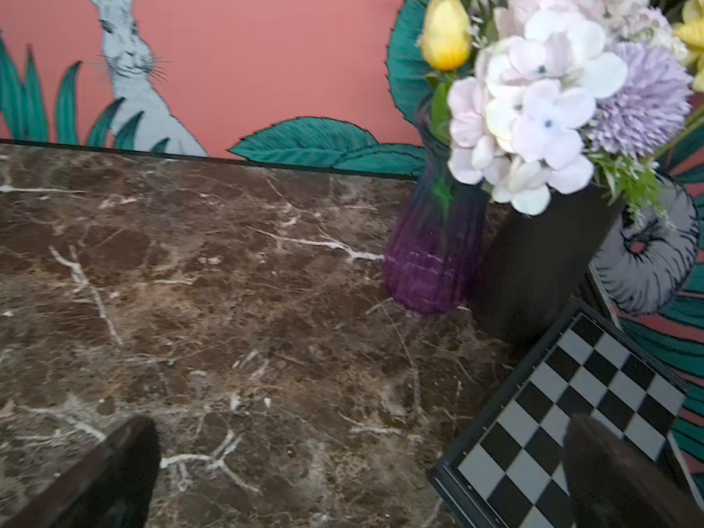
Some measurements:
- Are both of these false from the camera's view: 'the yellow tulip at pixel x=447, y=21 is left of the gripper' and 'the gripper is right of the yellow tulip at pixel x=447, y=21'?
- Yes
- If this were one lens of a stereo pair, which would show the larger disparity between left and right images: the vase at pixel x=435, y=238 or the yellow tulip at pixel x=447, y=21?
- The yellow tulip
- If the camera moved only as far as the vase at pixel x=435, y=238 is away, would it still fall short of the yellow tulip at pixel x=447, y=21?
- No
